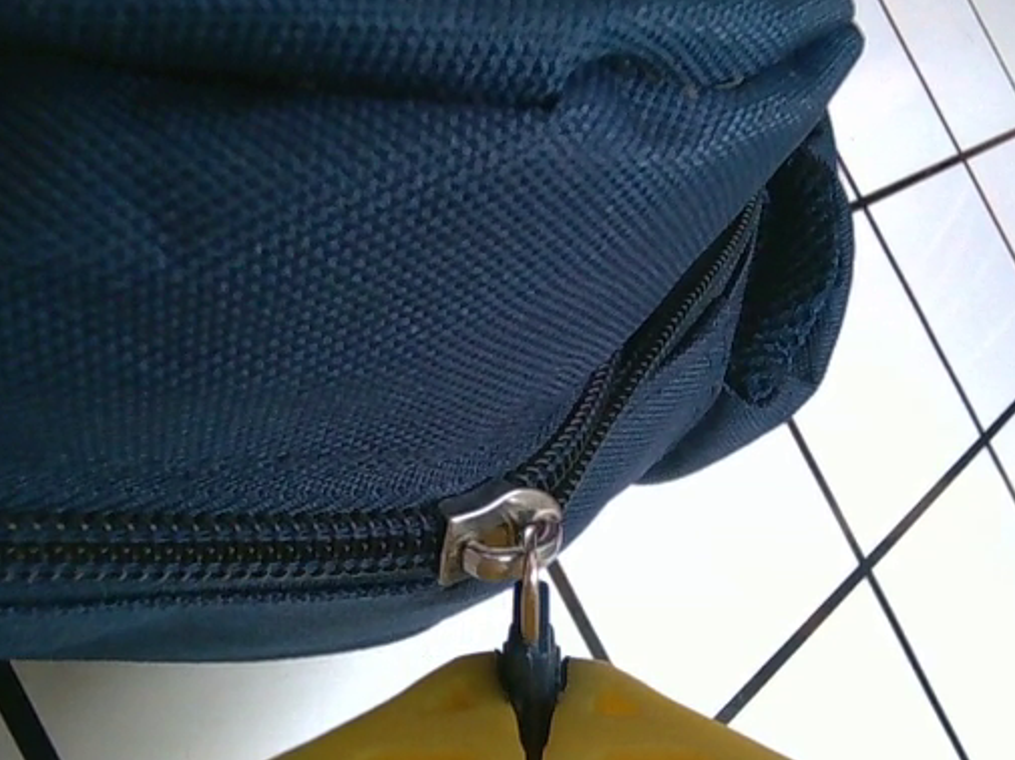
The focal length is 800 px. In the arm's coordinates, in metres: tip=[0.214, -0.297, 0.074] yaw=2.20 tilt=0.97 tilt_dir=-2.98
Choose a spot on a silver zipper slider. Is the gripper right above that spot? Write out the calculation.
Silver zipper slider: pixel (503, 529)
Going straight down, the gripper lands at: (329, 712)
Offset right in the image ≈ -0.012 m, after correcting for the viewing angle (in raw pixels, the point is right of the landing spot)
Offset up in the image ≈ 0.017 m
Image right, in the arm's axes = (cos(yaw), sin(yaw)) = (cos(2.20), sin(2.20)) = (-0.589, 0.808)
Image up, in the arm's axes = (-sin(yaw), cos(yaw)) = (-0.808, -0.589)
Move = offset right * image right + offset up * image up = -0.012 * (-0.589, 0.808) + 0.017 * (-0.808, -0.589) = (-0.007, -0.020) m
Goal = tip + move = (0.214, -0.297) + (-0.007, -0.020) = (0.207, -0.317) m
Distance to move = sqrt((-0.007)^2 + (-0.020)^2) = 0.021 m
Lined up (within 0.02 m)? 0.021 >= 0.02, so no
